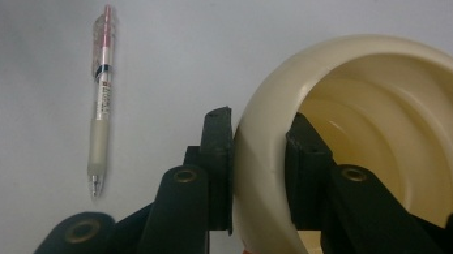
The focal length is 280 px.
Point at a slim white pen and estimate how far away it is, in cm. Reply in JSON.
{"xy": [103, 33], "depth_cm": 21.8}
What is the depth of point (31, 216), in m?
0.192
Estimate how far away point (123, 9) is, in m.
0.233
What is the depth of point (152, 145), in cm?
20.6
